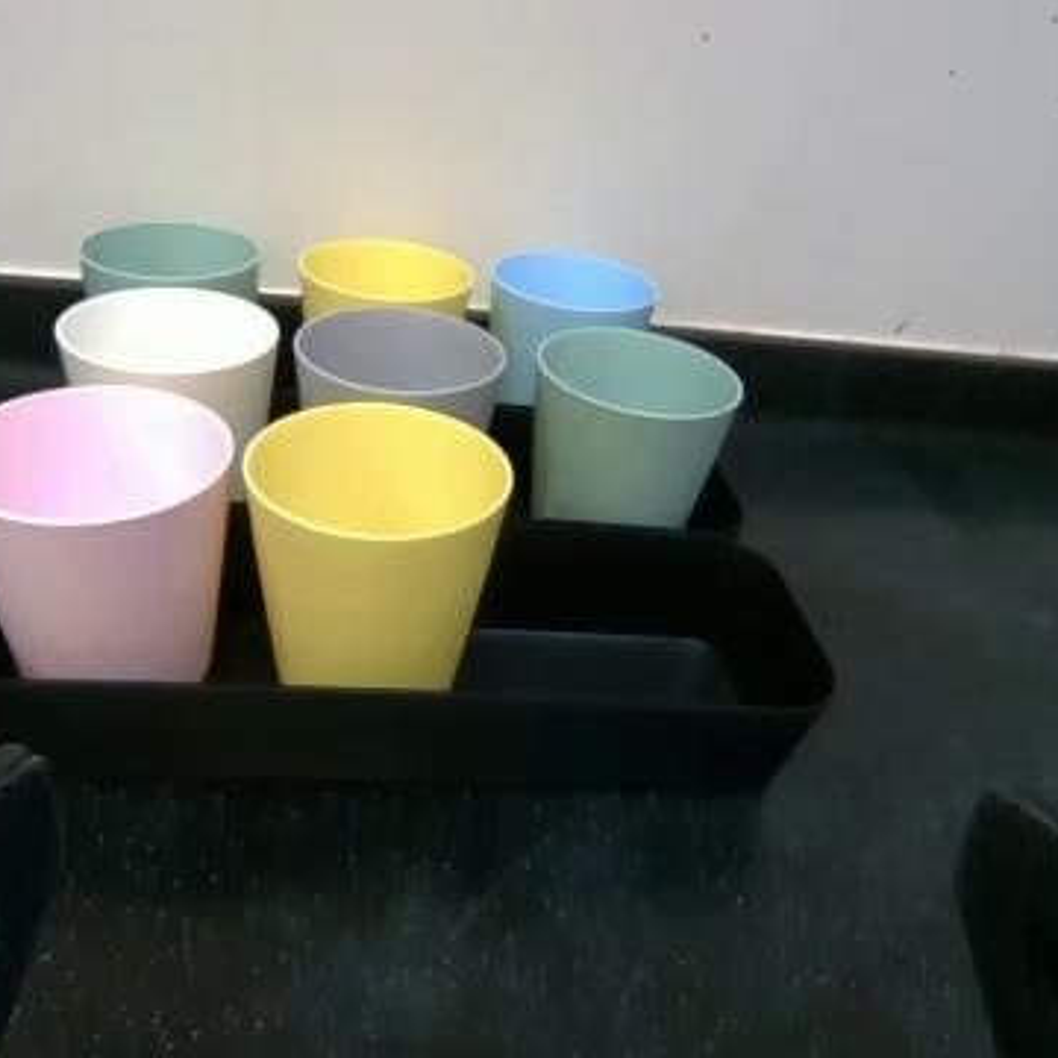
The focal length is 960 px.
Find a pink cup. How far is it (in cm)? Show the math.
Location: (89, 465)
Endpoints: (80, 678), (88, 385)
Size in the image = √((88 − 80)² + (678 − 385)²) = 293 px
Real size ≈ 8.7 cm
Depth = focal length × real size ÷ size in the image = 960 × 8.7 ÷ 293 = 28.5 cm
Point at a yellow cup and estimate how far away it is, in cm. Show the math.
Location: (377, 480)
Endpoints: (371, 687), (381, 405)
Size in the image = √((381 − 371)² + (687 − 405)²) = 282 px
Real size ≈ 8.4 cm
Depth = focal length × real size ÷ size in the image = 960 × 8.4 ÷ 282 = 28.6 cm
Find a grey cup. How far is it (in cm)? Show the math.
Location: (377, 354)
Endpoints: (296, 350), (500, 375)
Size in the image = √((500 − 296)² + (375 − 350)²) = 206 px
Real size ≈ 7.4 cm
Depth = focal length × real size ÷ size in the image = 960 × 7.4 ÷ 206 = 34.5 cm
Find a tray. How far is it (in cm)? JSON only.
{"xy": [645, 671], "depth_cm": 34.1}
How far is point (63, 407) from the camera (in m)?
0.281
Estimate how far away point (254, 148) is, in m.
0.436
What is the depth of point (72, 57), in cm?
41.3
